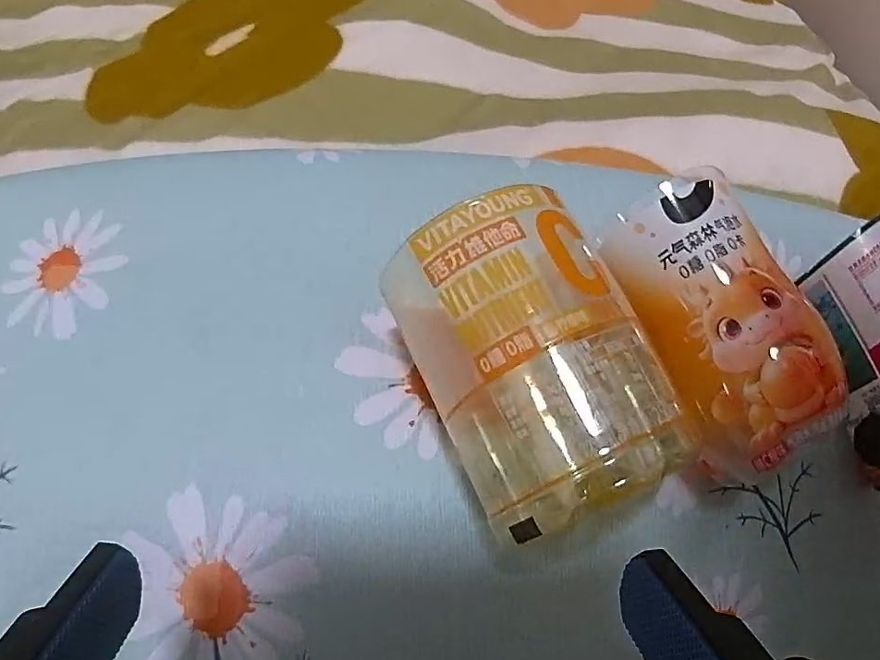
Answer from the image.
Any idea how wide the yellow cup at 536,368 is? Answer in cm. 5.4
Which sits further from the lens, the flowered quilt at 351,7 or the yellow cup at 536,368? flowered quilt
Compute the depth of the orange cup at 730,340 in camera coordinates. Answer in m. 0.131
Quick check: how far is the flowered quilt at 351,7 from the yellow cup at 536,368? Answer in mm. 500
